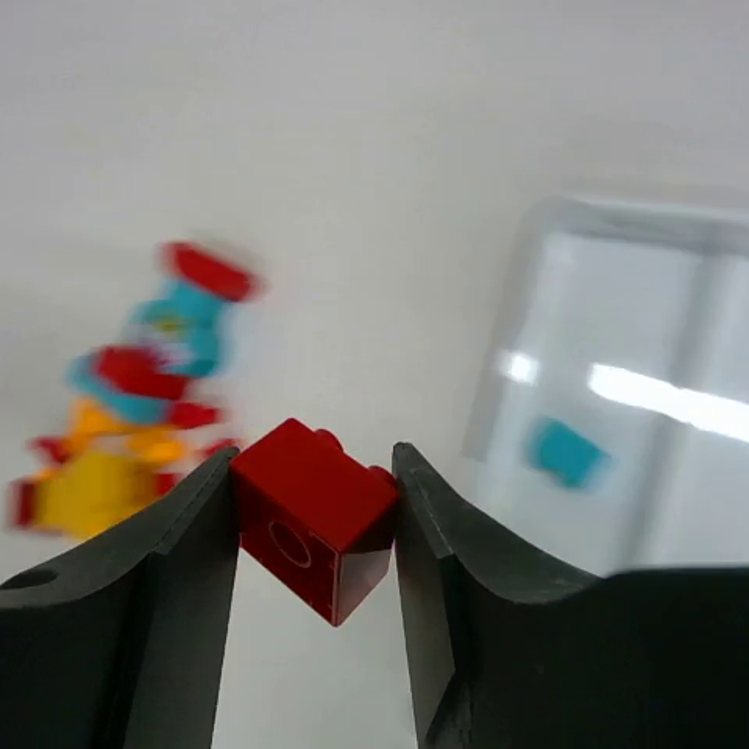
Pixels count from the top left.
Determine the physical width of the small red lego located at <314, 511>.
around 1.5 inches
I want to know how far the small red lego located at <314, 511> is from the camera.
around 4.5 inches
